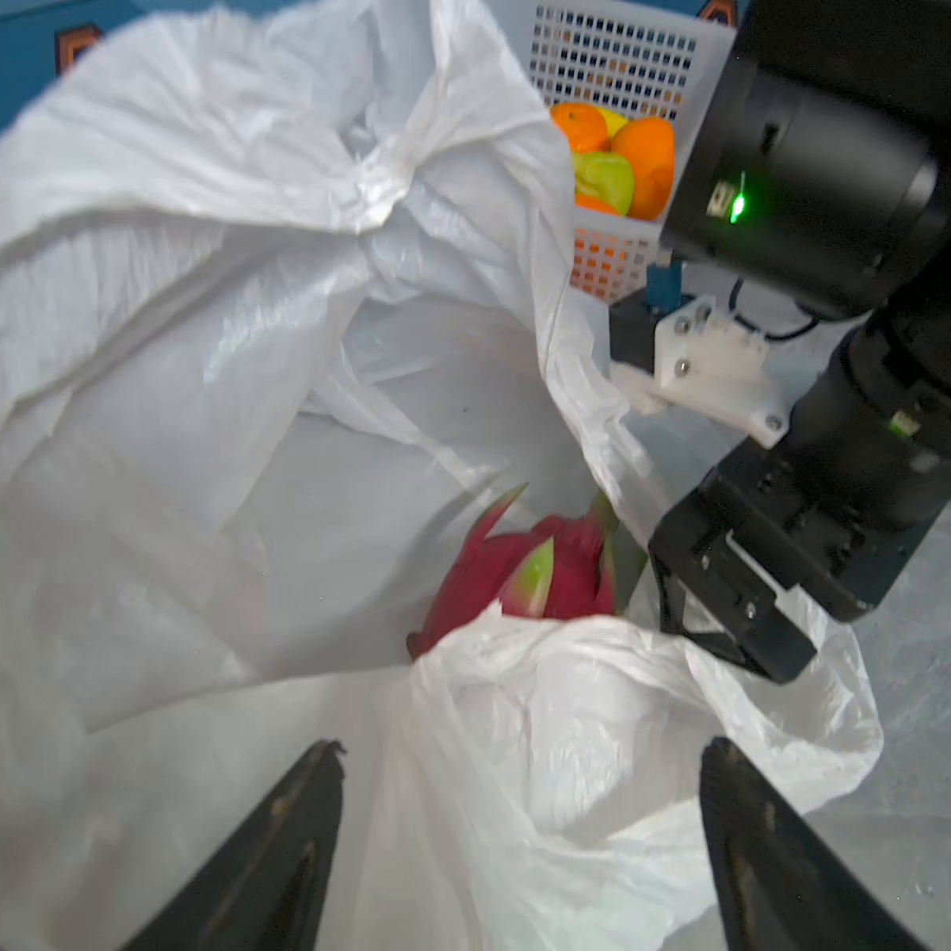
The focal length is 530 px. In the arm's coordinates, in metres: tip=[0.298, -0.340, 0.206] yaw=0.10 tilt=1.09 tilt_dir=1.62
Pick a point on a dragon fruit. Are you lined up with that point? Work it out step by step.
Dragon fruit: at (550, 572)
Going straight down, the gripper lands at: (486, 837)
Error right in the picture: about 0.023 m
Error up in the picture: about 0.087 m
Picture right, in the arm's axes = (cos(yaw), sin(yaw)) = (cos(0.10), sin(0.10)) = (0.995, 0.100)
Picture up, in the arm's axes = (-sin(yaw), cos(yaw)) = (-0.100, 0.995)
Move = error right * picture right + error up * picture up = 0.023 * (0.995, 0.100) + 0.087 * (-0.100, 0.995) = (0.014, 0.089) m
New position = tip + move = (0.298, -0.340) + (0.014, 0.089) = (0.312, -0.251) m
Distance to move = sqrt(0.014^2 + 0.089^2) = 0.090 m
Lined up (within 0.02 m)? 0.090 >= 0.02, so no
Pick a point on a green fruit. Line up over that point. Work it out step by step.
Green fruit: at (602, 173)
Going straight down, the gripper lands at: (486, 837)
Error right in the picture: about 0.078 m
Error up in the picture: about 0.411 m
Picture right, in the arm's axes = (cos(yaw), sin(yaw)) = (cos(0.10), sin(0.10)) = (0.995, 0.100)
Picture up, in the arm's axes = (-sin(yaw), cos(yaw)) = (-0.100, 0.995)
Move = error right * picture right + error up * picture up = 0.078 * (0.995, 0.100) + 0.411 * (-0.100, 0.995) = (0.037, 0.417) m
New position = tip + move = (0.298, -0.340) + (0.037, 0.417) = (0.335, 0.077) m
Distance to move = sqrt(0.037^2 + 0.417^2) = 0.419 m
Lined up to begin with (within 0.02 m)? 0.419 >= 0.02, so no
